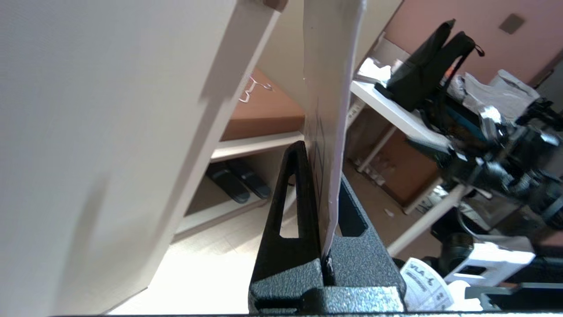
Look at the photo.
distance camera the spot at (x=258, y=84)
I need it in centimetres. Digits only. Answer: 115.2
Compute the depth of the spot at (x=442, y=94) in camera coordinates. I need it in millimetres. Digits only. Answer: 1126
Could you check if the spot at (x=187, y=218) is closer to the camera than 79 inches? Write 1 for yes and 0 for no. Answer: 1
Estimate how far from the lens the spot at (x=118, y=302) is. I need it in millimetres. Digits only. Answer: 756
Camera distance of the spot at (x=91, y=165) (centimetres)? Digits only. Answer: 39.5
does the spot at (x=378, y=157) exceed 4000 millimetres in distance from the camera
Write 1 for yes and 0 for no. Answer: 0
